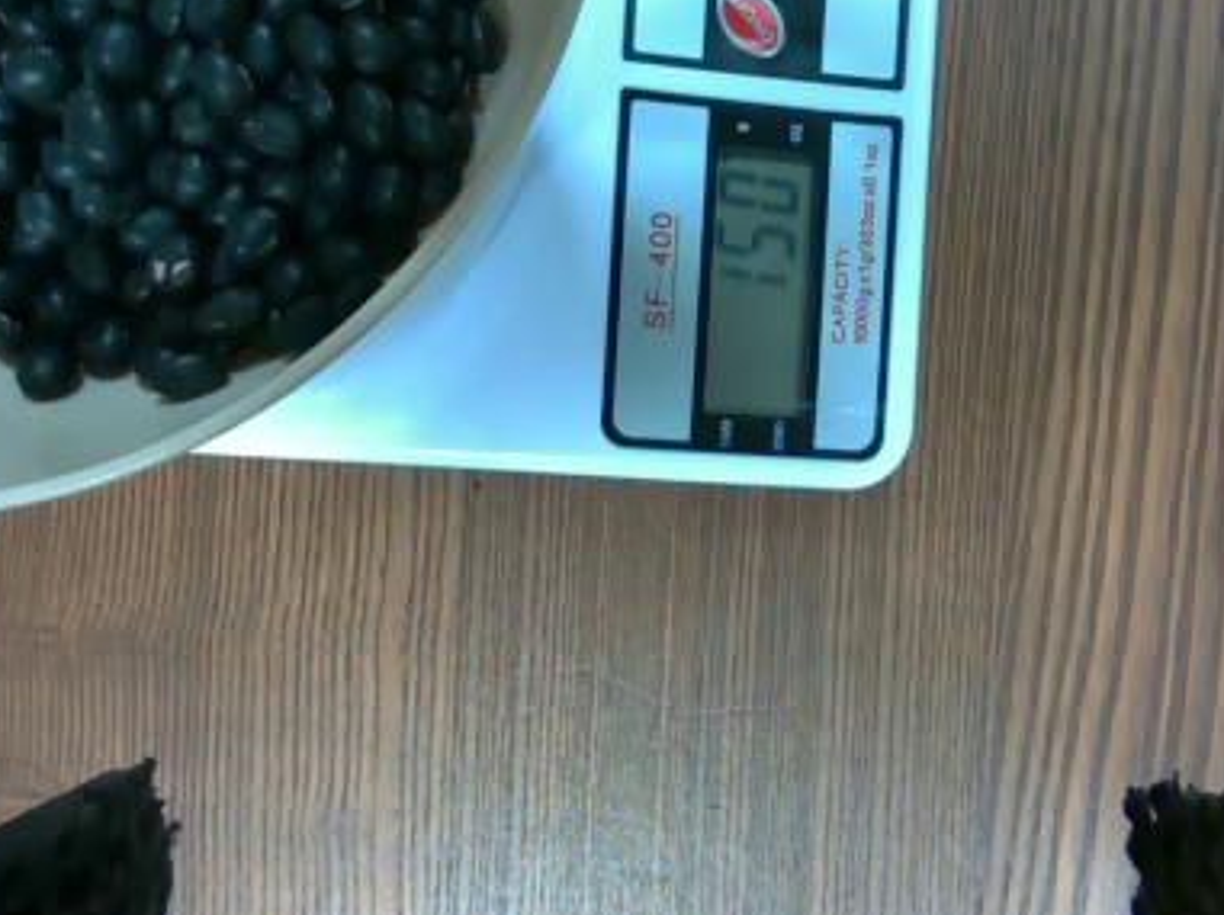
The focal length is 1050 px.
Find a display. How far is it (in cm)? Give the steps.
Position in the image: (756, 361)
Endpoints: (752, 416), (766, 153)
Span in pixels = √((766 − 752)² + (416 − 153)²) = 263 px
Physical span ≈ 5.1 cm
Depth = focal length × physical span ÷ span in pixels = 1050 × 5.1 ÷ 263 = 20.4 cm
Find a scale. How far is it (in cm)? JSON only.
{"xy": [663, 338], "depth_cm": 19.9}
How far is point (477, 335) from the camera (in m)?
0.20
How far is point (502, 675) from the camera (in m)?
0.22
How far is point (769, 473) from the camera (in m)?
0.20
